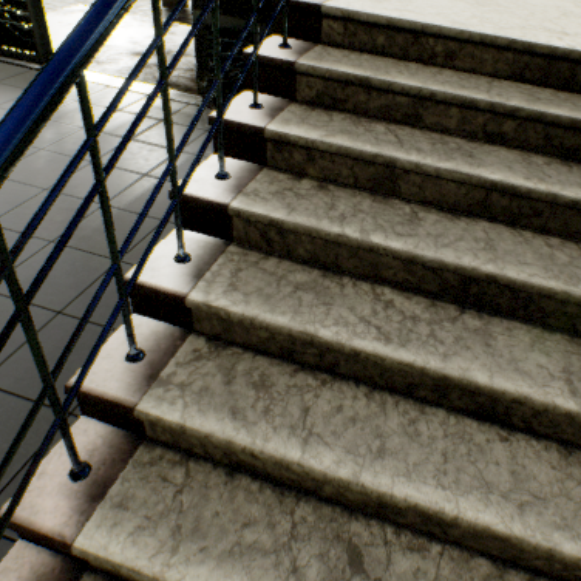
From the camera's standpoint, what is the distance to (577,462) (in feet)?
4.67

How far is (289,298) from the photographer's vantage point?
5.41ft

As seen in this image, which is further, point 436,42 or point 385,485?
point 436,42

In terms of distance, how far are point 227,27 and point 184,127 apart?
1.11 m

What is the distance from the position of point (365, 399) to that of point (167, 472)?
0.61 m

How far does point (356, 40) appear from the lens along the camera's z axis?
203cm

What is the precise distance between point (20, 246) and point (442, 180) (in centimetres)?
127

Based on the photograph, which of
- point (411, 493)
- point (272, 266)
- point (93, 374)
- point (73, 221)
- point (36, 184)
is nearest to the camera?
point (73, 221)

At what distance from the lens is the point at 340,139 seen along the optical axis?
176 centimetres

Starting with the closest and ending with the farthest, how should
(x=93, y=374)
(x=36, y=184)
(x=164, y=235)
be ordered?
(x=93, y=374) → (x=164, y=235) → (x=36, y=184)

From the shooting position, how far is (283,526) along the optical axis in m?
1.50

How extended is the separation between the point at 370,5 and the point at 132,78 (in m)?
1.33

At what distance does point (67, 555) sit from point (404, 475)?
98 cm

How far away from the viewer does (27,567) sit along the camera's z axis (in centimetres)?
163

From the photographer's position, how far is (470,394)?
1.49 meters

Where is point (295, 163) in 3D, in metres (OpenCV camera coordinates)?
(0.03, -0.50, 1.88)

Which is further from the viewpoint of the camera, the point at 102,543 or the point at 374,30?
the point at 374,30

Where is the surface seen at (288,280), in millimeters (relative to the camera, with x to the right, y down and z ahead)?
(3, -44, 1715)

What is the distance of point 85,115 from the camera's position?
3.74 ft

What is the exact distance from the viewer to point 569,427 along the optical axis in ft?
4.66

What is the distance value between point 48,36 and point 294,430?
6.17m

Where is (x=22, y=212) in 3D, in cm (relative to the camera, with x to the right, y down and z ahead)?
(-186, -59, 378)
